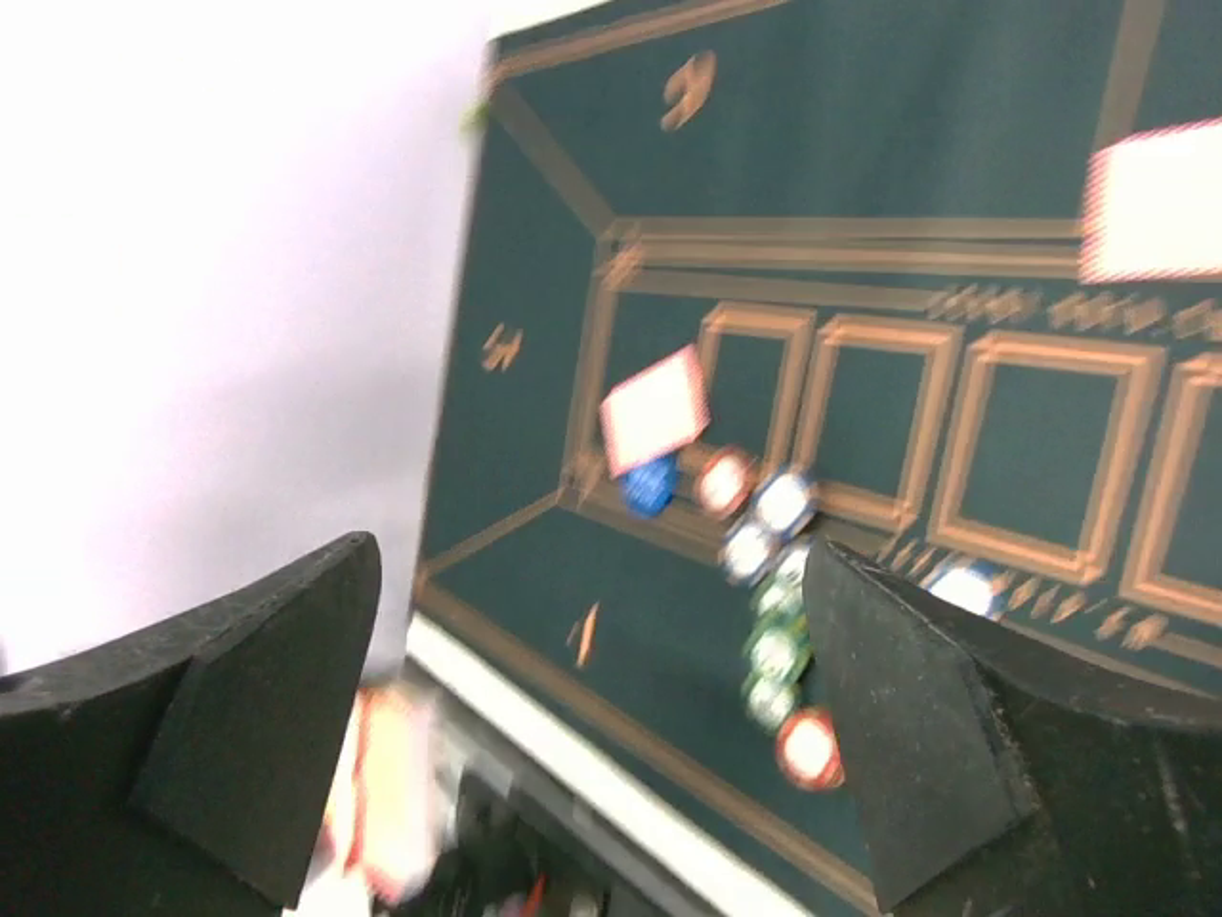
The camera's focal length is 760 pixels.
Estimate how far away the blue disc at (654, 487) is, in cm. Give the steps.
Actual size: about 3.5 cm
Edge pixels: (645, 465), (664, 509)
Apparent size = sqrt((664 - 645)^2 + (509 - 465)^2) = 48 px
Distance from the camera = focal length * actual size / apparent size = 760 * 3.5 / 48 = 55.4 cm
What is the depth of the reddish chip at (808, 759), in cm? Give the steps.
Actual size: about 4.3 cm
Edge pixels: (799, 712), (815, 789)
Apparent size = sqrt((815 - 799)^2 + (789 - 712)^2) = 79 px
Distance from the camera = focal length * actual size / apparent size = 760 * 4.3 / 79 = 41.4 cm
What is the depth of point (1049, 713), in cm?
6.9
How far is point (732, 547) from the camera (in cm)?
49.6
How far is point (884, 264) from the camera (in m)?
0.429
